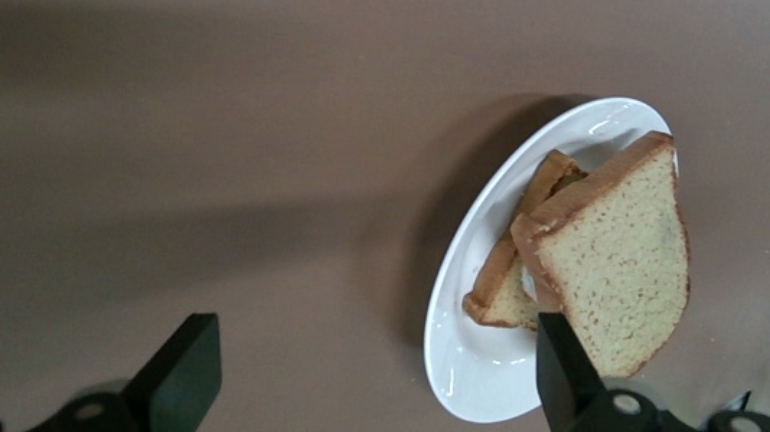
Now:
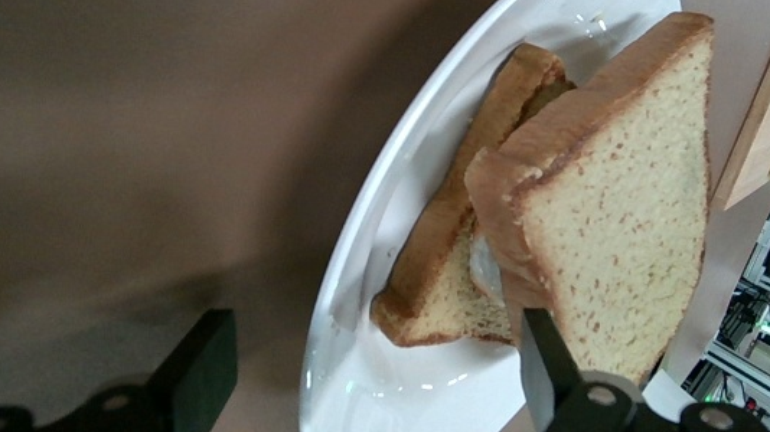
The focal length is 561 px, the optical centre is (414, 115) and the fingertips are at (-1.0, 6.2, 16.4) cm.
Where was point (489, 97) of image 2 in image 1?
[533, 181]
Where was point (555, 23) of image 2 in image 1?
[577, 138]
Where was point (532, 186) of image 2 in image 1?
[544, 235]
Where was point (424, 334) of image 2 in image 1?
[493, 319]
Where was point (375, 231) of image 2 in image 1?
[463, 257]
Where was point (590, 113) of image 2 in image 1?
[580, 196]
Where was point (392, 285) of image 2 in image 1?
[476, 289]
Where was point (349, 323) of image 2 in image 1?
[450, 304]
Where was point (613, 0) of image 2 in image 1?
[614, 124]
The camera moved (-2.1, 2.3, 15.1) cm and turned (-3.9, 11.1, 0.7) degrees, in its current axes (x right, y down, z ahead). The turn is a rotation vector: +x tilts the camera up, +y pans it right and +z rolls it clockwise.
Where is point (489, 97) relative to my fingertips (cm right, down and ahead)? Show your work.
Same point in image 1: (533, 181)
Lens distortion: small
Corrected for the turn = (533, 181) rotated by (3.9, -11.1, -0.7) degrees = (423, 141)
Disparity in x = 423 - 489 = -66 px
Pixels from centre = 423 - 414 = 9 px
Depth = (focal length × move right - pixels from centre × move ahead) / disparity = (561 × (-2.1) - 9 × 15.1) / (-66) = (-1178.1 - 135.9) / (-66) = -1314 / (-66) = 19.9 cm
Right of the camera = (x - centre x) × depth / focal length = (489 - 414) × 19.9 / 561 = 2.7 cm
Down from the camera = (y - centre y) × depth / focal length = (97 - 115) × 19.9 / 561 = -0.6 cm
Offset = (right, down, depth) - fingertips = (2.7, -0.6, 19.9) - (-1.0, 6.2, 16.4) = (3.7, -6.8, 3.5) cm
Would the fingertips close on that exact spot? no
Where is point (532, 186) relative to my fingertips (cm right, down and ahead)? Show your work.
Same point in image 1: (544, 235)
Lens distortion: small
Corrected for the turn = (544, 235) rotated by (3.9, -11.1, -0.7) degrees = (433, 192)
Disparity in x = 433 - 532 = -99 px
Pixels from centre = 433 - 414 = 19 px
Depth = (focal length × move right - pixels from centre × move ahead) / disparity = (561 × (-2.1) - 19 × 15.1) / (-99) = (-1178.1 - 286.9) / (-99) = -1465 / (-99) = 14.8 cm
Right of the camera = (x - centre x) × depth / focal length = (532 - 414) × 14.8 / 561 = 3.1 cm
Down from the camera = (y - centre y) × depth / focal length = (186 - 115) × 14.8 / 561 = 1.9 cm
Offset = (right, down, depth) - fingertips = (3.1, 1.9, 14.8) - (-1.0, 6.2, 16.4) = (4.1, -4.3, -1.6) cm
Would the fingertips close on that exact spot? no
